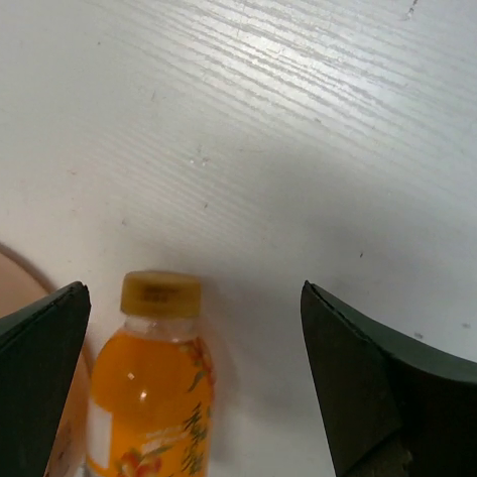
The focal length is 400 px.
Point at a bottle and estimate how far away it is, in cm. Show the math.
Location: (153, 377)
Opposite edges: (92, 375), (214, 383)
Size in the image = √((214 − 92)² + (383 − 375)²) = 122 px
Actual size ≈ 5.6 cm
Depth = focal length × actual size ÷ size in the image = 400 × 5.6 ÷ 122 = 18.4 cm
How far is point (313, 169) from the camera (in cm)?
19.1
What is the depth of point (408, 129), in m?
0.18
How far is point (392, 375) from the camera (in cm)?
7.8
